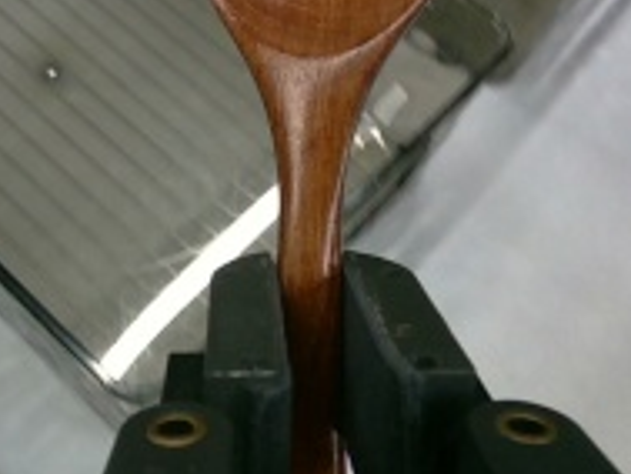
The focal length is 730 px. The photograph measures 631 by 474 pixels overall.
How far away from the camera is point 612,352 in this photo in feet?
0.877

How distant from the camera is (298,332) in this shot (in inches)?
3.62

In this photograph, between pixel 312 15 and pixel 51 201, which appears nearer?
pixel 312 15

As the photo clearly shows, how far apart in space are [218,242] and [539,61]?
0.163 metres

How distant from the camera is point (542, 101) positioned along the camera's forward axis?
310mm

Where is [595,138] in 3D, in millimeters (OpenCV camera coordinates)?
(113, -40, 307)

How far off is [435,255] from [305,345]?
0.183 meters

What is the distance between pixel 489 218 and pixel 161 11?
0.500 ft

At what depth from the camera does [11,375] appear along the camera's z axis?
0.723 ft

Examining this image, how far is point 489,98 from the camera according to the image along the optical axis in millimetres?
306

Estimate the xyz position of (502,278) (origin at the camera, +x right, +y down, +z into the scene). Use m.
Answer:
(0.067, 0.015, 0.271)

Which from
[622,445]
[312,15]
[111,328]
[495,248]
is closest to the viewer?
[312,15]

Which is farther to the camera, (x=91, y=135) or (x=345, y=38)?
(x=91, y=135)

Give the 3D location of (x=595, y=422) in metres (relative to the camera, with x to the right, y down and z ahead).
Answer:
(0.095, 0.063, 0.254)

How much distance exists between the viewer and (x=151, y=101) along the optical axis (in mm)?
272

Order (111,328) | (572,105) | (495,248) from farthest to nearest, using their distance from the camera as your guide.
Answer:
(572,105) > (495,248) > (111,328)

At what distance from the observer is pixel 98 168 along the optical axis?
25.5 centimetres

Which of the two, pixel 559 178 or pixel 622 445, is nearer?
pixel 622 445

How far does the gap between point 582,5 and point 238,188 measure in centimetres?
18.5

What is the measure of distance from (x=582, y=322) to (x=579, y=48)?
127mm

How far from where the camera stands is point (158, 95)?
0.273 meters

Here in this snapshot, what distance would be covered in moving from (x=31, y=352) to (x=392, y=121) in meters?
0.160

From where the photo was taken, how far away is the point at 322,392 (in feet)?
0.299
